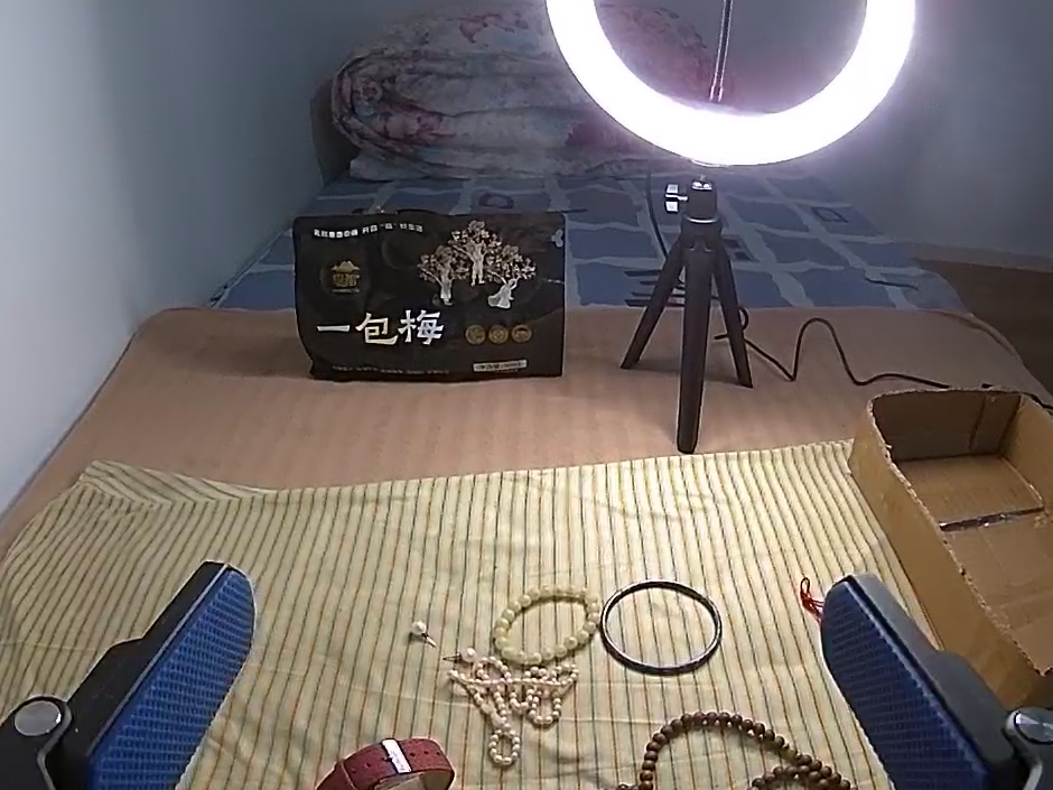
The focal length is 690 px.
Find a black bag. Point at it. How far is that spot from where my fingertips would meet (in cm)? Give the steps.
Where the fingertips would meet: at (527, 556), depth ≈ 13.1 cm
Black bag: at (400, 295), depth ≈ 58.3 cm
Forward = object depth - fingertip depth = 58.3 - 13.1 = 45.2 cm
Right of the fingertips ≈ -11.0 cm
Down from the fingertips ≈ -10.4 cm
Distance = √(forward² + right² + down²) = √(45.2² + (-11.0)² + (-10.4)²) = 47.7 cm
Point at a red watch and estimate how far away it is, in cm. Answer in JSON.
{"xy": [400, 765], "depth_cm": 25.3}
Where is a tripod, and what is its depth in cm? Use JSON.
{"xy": [698, 259], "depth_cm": 51.2}
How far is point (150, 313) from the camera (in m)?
0.685
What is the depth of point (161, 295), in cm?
70.8
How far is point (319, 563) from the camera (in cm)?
41.6
